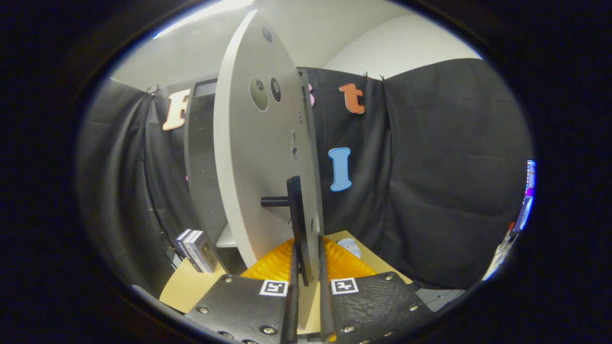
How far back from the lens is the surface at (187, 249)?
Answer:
8.1 inches
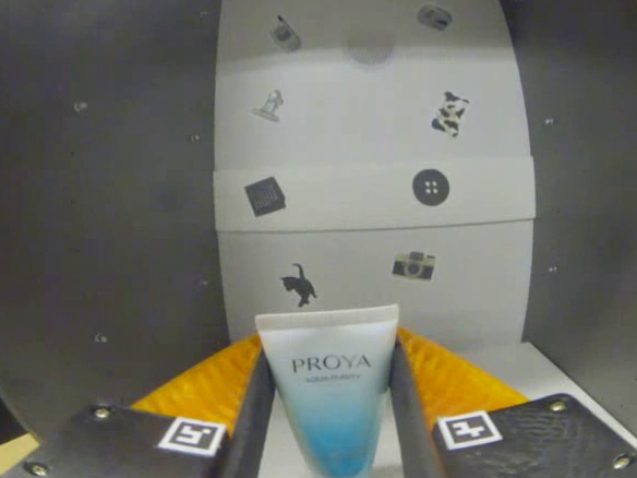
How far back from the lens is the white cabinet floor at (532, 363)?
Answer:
12.6 inches
